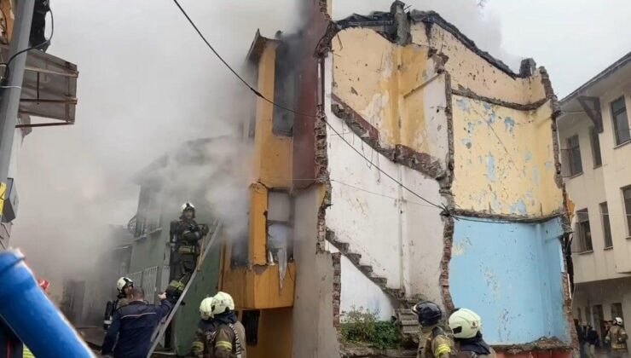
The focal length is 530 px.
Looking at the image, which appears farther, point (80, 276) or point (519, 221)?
point (80, 276)

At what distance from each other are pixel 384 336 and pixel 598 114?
1490 centimetres

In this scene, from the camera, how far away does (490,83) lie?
478 inches

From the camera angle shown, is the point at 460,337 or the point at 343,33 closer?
the point at 460,337

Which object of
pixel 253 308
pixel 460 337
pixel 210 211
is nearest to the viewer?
pixel 460 337

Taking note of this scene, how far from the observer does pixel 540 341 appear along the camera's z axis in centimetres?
1058

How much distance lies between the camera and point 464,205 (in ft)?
34.5

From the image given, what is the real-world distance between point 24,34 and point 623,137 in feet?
63.6

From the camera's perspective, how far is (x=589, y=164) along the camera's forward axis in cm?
2061

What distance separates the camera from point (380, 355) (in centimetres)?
888

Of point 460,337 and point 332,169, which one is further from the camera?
point 332,169

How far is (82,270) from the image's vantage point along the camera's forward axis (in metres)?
20.4

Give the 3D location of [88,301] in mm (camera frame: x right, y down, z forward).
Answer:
(-10590, 5703, 24734)

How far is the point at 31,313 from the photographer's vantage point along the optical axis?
1.21 meters

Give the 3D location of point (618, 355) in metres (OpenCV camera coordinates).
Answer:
(8.41, 4.91, 14.73)

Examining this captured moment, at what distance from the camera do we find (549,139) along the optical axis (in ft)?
38.3

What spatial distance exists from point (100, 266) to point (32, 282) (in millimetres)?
22420

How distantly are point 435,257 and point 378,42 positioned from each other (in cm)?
479

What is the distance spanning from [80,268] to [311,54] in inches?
551

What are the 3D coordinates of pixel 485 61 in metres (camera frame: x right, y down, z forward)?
(3.95, -2.73, 12.34)

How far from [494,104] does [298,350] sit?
667 cm

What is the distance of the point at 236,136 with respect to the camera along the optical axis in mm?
11828

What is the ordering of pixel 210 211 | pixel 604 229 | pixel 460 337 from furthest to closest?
1. pixel 604 229
2. pixel 210 211
3. pixel 460 337
